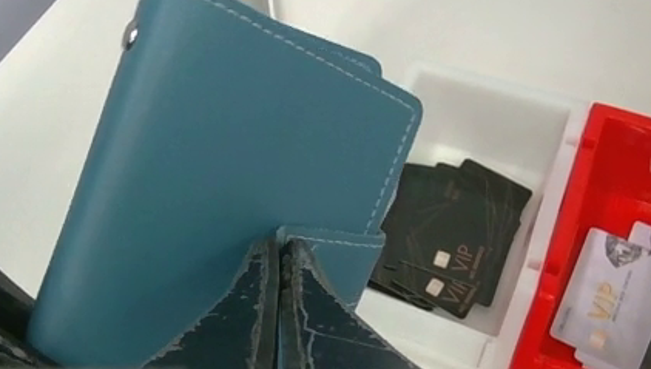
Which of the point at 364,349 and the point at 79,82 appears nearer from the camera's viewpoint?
the point at 364,349

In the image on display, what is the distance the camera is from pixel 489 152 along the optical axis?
49.4 centimetres

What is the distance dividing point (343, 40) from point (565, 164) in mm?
243

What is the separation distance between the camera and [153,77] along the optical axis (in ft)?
0.42

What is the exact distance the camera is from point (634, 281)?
0.44 metres

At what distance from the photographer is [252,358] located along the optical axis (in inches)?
3.20

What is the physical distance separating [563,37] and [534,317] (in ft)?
0.95

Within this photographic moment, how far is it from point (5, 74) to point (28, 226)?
0.17 metres

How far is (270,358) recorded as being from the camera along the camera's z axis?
83 mm

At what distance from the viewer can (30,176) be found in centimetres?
52.9

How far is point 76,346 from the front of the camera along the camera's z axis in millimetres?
138

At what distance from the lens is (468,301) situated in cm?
43.9

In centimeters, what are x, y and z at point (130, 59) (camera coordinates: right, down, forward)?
(-3.8, -2.4, 12.8)

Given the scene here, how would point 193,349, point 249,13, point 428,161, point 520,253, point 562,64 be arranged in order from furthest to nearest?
point 562,64, point 428,161, point 520,253, point 249,13, point 193,349

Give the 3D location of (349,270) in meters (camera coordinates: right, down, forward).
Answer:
(0.005, 0.021, 0.160)

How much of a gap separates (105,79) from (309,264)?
504mm

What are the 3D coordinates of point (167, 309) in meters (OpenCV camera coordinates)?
(-0.035, 0.027, 0.144)

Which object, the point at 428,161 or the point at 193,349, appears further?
the point at 428,161

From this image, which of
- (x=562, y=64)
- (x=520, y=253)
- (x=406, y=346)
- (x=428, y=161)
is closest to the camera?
(x=406, y=346)

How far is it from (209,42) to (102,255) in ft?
0.16

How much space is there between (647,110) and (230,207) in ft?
1.53

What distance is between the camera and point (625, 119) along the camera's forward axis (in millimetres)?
420

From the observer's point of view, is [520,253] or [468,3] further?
[468,3]
